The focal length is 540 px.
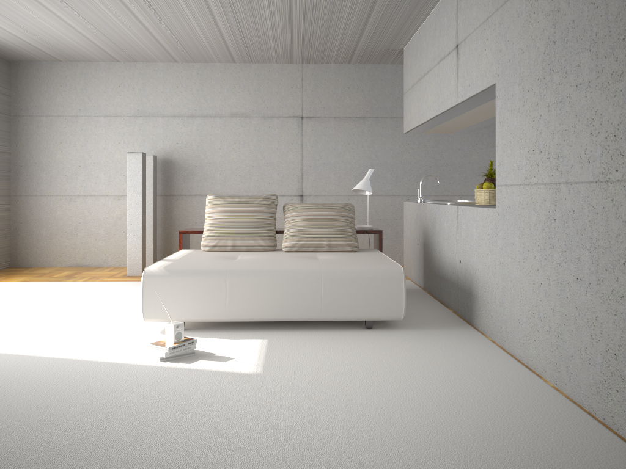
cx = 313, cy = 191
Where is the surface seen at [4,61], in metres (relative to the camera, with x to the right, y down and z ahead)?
(-4.60, -1.93, 8.06)

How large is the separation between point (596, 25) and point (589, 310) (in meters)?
1.45

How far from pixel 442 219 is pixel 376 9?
2397 millimetres

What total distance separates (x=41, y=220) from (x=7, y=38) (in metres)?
2.73

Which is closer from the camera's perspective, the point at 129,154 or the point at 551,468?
the point at 551,468

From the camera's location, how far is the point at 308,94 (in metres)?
8.38

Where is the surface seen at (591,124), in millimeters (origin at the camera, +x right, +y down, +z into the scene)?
(1425, -340, 2765)

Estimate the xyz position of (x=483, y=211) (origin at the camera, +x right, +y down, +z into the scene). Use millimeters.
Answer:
(1372, 163, 4340)

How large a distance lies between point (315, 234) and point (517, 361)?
249cm

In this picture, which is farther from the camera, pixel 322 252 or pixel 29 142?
pixel 29 142

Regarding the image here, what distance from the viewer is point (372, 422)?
8.71 ft

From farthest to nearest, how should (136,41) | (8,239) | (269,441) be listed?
(8,239), (136,41), (269,441)

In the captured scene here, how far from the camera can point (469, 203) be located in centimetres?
575

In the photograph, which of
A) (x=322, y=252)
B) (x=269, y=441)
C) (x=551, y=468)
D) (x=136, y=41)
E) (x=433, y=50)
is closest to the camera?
(x=551, y=468)

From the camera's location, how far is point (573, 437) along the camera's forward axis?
8.18 feet

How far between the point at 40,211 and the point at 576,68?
306 inches

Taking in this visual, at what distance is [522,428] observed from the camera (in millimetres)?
2591

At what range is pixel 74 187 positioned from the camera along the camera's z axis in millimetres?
8261

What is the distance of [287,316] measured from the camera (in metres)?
4.38

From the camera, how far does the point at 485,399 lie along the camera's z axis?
296cm

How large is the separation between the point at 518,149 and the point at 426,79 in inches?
109

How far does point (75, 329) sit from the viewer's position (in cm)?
447

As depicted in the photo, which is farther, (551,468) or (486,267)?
(486,267)
